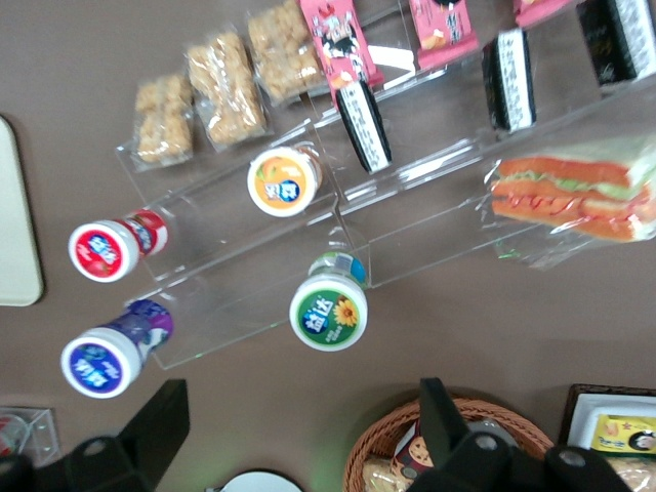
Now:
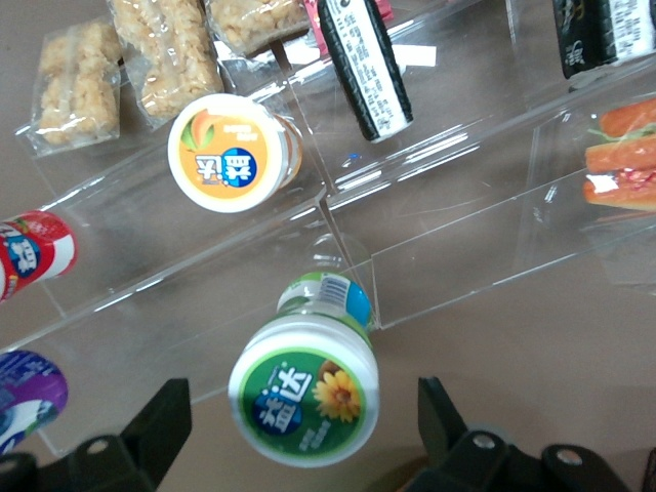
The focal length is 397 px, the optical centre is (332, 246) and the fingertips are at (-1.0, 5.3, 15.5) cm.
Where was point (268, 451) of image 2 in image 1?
[310, 342]
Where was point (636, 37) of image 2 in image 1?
[520, 118]
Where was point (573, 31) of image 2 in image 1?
[492, 106]
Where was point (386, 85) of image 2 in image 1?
[376, 141]
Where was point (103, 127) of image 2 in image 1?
[183, 151]
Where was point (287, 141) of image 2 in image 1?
[315, 171]
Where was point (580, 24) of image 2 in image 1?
[494, 104]
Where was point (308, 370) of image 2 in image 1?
[331, 299]
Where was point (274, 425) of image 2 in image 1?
[313, 328]
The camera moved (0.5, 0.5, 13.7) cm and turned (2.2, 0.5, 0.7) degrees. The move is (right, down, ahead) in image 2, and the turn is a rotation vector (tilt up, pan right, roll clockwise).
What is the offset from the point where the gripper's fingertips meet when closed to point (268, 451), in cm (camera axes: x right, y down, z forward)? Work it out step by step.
Match in image 1: (310, 342)
Lens distortion: small
Corrected for the turn = (310, 342) rotated by (-2.2, -0.5, -0.7) degrees = (308, 359)
Disparity in y = 359 − 451 = -92 px
Pixels from centre = 359 − 246 = 113 px
Depth = (focal length × move down − pixels from centre × move ahead) / disparity = (397 × 0.5 − 113 × 13.7) / (-92) = (198.5 − 1548.1) / (-92) = -1349.6 / (-92) = 14.7 cm
Right of the camera = (x − centre x) × depth / focal length = (268 − 332) × 14.7 / 397 = -2.4 cm
Down from the camera = (y − centre y) × depth / focal length = (451 − 246) × 14.7 / 397 = 7.6 cm
Offset = (right, down, depth) − fingertips = (-2.4, 7.6, 14.7) − (-1.0, 5.3, 15.5) = (-1.4, 2.3, -0.8) cm
Would closing now pinch that exact spot? no
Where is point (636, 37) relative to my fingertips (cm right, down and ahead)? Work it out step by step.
Match in image 1: (520, 118)
Lens distortion: small
Corrected for the turn = (520, 118) rotated by (-2.2, -0.5, -0.7) degrees = (512, 133)
Disparity in x = 512 − 636 = -124 px
Pixels from centre = 512 − 332 = 180 px
Depth = (focal length × move right − pixels from centre × move ahead) / disparity = (397 × 0.5 − 180 × 13.7) / (-124) = (198.5 − 2466) / (-124) = -2267.5 / (-124) = 18.3 cm
Right of the camera ≈ 14.2 cm
Down from the camera ≈ -9.8 cm
Offset = (right, down, depth) − fingertips = (14.2, -9.8, 18.3) − (-1.0, 5.3, 15.5) = (15.2, -15.1, 2.8) cm
Would closing now pinch that exact spot? no
